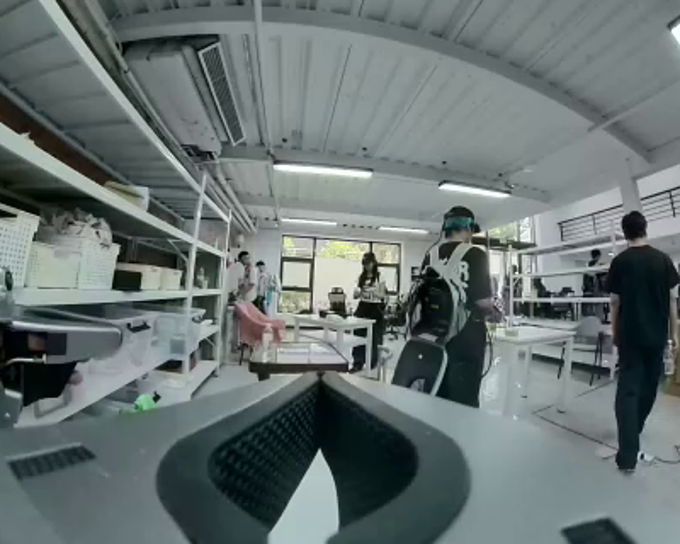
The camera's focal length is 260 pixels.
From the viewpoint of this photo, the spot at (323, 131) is 2.82 m away.
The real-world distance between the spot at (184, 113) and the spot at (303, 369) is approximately 2.42 m.
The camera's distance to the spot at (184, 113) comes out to 1.89 m.
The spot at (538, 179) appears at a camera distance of 3.45 m.
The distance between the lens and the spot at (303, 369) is 1.56 m.
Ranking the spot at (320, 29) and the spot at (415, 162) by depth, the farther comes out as the spot at (415, 162).
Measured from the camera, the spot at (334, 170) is 2.97 m away.
